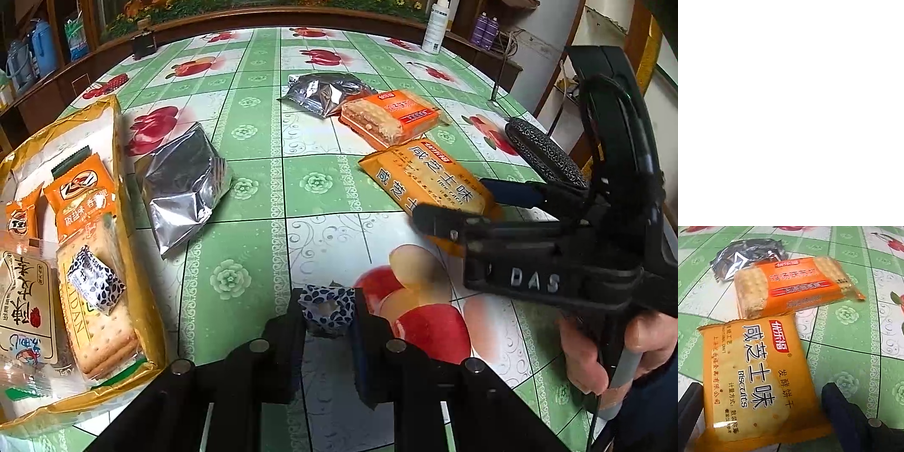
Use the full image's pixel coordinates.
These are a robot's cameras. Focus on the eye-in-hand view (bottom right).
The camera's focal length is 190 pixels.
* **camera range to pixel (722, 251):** 188 millimetres.
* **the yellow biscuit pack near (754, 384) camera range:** 106 millimetres.
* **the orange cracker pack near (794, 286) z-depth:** 158 millimetres.
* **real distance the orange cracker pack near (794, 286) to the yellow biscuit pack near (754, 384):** 92 millimetres.
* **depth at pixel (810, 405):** 102 millimetres.
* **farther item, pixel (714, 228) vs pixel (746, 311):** Pixel (714, 228).
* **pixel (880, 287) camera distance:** 196 millimetres.
